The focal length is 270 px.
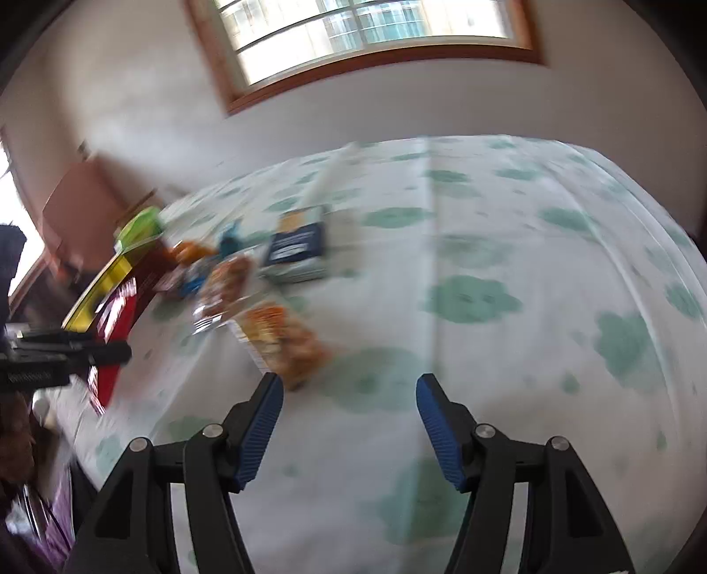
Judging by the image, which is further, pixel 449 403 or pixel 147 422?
pixel 147 422

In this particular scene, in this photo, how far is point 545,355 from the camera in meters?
0.13

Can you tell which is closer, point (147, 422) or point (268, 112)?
point (147, 422)

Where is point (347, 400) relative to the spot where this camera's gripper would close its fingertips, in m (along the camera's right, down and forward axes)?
(-0.002, 0.016, 0.015)

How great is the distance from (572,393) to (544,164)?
1.211ft

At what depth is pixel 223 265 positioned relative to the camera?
0.790 feet

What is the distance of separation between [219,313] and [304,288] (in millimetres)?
77

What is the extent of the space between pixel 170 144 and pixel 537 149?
1.90 m

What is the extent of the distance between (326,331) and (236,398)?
0.08 meters

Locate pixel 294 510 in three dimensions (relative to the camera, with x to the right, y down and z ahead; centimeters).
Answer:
(-2.7, 10.3, 10.5)

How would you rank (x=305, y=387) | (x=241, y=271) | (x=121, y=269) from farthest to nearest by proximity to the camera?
(x=121, y=269), (x=241, y=271), (x=305, y=387)

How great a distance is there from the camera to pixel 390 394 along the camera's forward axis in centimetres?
14.0

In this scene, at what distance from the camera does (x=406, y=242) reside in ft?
0.75

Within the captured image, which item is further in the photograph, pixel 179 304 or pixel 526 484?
pixel 179 304

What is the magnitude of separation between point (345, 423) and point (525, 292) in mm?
146

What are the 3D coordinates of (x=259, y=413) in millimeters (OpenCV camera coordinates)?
(-31, 38, 86)

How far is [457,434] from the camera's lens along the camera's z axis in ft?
0.24

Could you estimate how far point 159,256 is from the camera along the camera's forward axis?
1.022 ft

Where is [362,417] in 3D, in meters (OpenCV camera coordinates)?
(0.007, 0.059, 0.135)

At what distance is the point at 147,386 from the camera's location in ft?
0.62

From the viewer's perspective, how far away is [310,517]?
0.333 feet

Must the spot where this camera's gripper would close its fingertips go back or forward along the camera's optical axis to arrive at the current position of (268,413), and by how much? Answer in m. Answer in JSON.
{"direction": "back", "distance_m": 0.035}

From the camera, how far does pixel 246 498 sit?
113mm

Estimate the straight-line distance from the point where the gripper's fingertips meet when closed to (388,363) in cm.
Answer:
3.3

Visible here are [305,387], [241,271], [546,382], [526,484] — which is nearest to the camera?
[526,484]

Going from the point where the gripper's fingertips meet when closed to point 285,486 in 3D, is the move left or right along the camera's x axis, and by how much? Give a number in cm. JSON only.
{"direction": "left", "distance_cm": 3.4}

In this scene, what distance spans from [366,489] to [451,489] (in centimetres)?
4.0
